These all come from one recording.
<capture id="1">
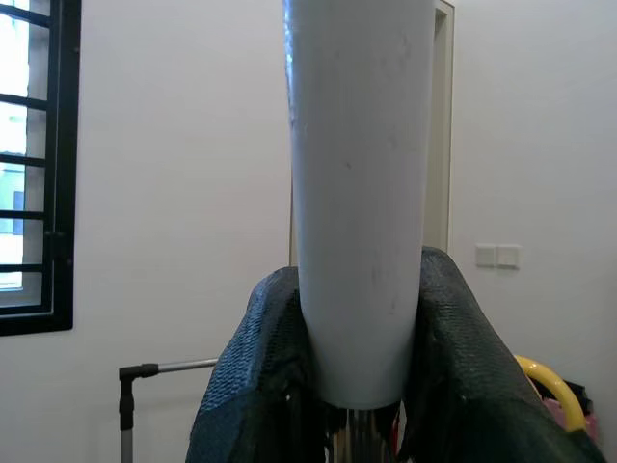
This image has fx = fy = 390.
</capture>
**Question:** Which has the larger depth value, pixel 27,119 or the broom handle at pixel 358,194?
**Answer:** Pixel 27,119.

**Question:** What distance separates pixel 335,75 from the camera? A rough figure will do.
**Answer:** 58 millimeters.

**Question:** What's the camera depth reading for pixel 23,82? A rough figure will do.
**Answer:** 874 millimeters.

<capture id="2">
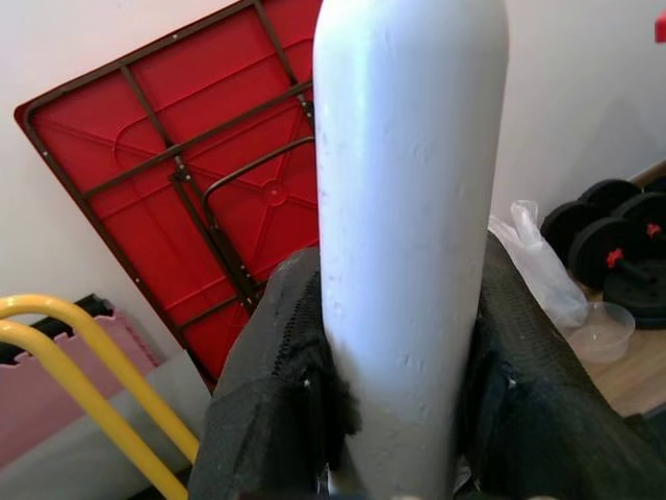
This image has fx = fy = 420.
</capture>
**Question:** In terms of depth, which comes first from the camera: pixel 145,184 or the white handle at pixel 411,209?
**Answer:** The white handle at pixel 411,209.

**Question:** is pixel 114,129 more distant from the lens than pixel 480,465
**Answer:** Yes.

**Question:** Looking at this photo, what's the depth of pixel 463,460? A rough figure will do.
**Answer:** 71 millimeters.

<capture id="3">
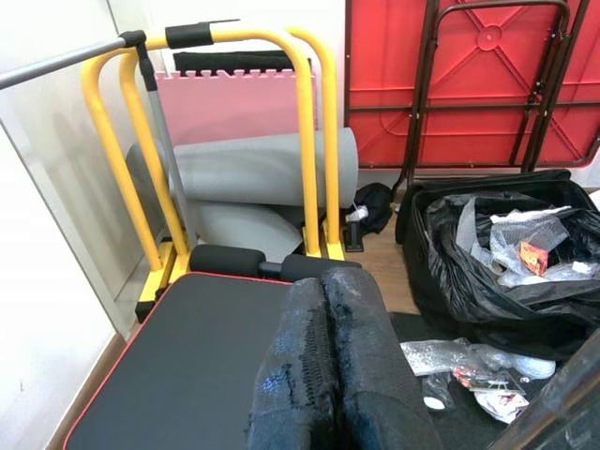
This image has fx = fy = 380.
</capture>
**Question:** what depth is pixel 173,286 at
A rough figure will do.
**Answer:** 580 millimeters.

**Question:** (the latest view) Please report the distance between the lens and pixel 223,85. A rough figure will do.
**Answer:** 1258 millimeters.

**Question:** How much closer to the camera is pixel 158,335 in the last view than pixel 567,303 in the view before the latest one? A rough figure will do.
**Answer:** 521 millimeters.

